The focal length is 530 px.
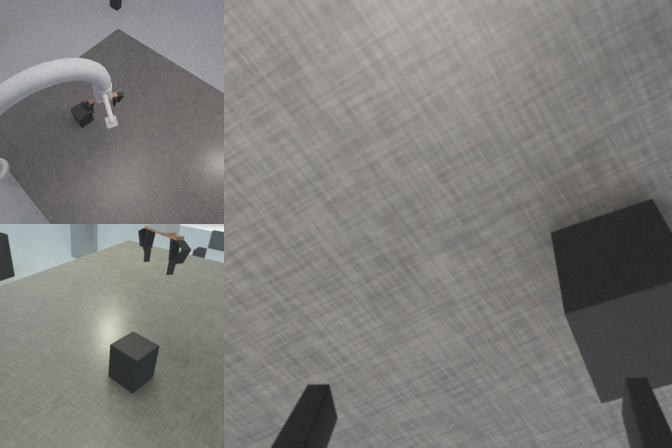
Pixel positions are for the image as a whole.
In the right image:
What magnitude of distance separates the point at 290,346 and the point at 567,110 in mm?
253

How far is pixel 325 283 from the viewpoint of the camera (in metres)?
0.365

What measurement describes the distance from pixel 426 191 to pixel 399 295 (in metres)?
0.080

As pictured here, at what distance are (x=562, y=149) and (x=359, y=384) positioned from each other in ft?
0.765

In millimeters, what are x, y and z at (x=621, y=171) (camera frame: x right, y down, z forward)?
(103, -31, 308)

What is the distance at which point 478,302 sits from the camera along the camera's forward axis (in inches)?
14.31

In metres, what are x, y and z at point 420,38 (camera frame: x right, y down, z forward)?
(-0.014, -0.097, 0.283)

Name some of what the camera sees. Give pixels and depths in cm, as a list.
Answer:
- box (632,301): 25.2 cm

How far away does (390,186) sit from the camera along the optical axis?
0.327 m

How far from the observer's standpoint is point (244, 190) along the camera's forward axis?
336 mm

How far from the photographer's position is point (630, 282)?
10.18 inches

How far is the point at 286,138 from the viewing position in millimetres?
317

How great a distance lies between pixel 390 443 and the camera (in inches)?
17.26

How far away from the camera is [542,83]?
28.8cm
